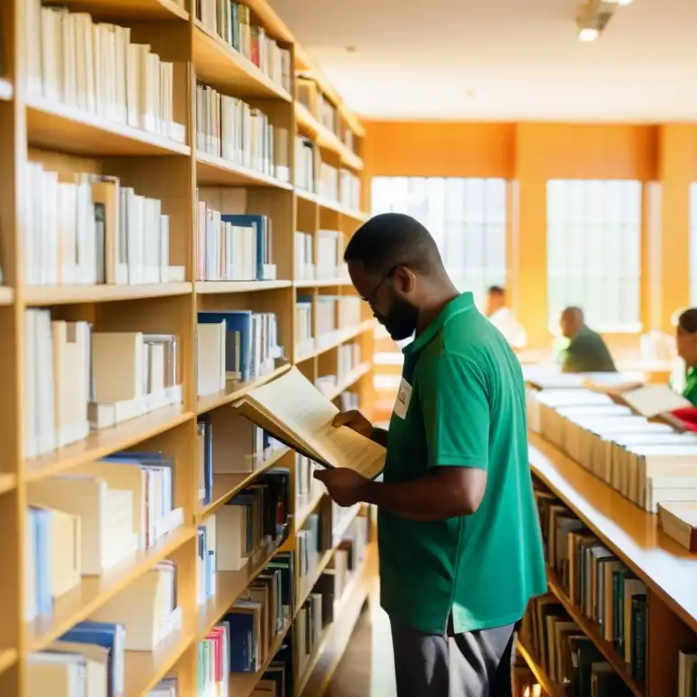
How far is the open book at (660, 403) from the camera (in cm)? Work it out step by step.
Edge pixels: (620, 395), (691, 404)
True size ≈ 34.2 cm
Size in the image = √((691 - 620)² + (404 - 395)²) = 72 px
Focal length ≈ 1050 px
Distance = focal length · true size / size in the image = 1050 · 34.2 / 72 = 498.8 cm
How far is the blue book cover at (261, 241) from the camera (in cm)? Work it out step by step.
Edge pixels: (225, 213), (264, 279)
True size ≈ 28.0 cm
Size in the image = √((264 - 225)² + (279 - 213)²) = 77 px
Distance = focal length · true size / size in the image = 1050 · 28.0 / 77 = 381.8 cm
